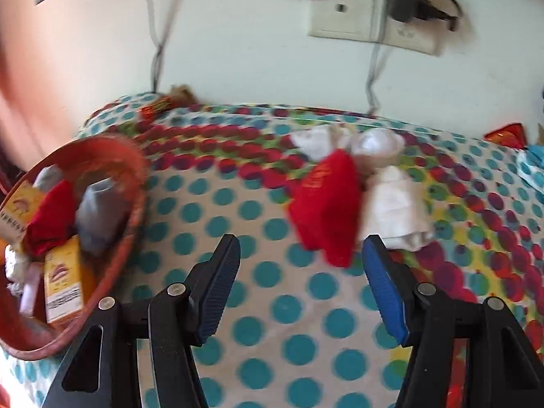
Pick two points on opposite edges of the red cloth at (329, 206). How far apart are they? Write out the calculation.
Physical span: about 5.8 cm
Edges: (291, 201), (359, 211)
Apparent span = sqrt((359 - 291)^2 + (211 - 201)^2) = 69 px
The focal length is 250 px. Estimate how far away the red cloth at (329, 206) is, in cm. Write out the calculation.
Depth = focal length * physical span / apparent span = 250 * 5.8 / 69 = 21.0 cm
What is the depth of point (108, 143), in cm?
27.9
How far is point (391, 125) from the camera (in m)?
0.348
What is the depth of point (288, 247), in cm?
21.1
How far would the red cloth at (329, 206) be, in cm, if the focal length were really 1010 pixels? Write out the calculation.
Depth = focal length * physical span / apparent span = 1010 * 5.8 / 69 = 84.9 cm
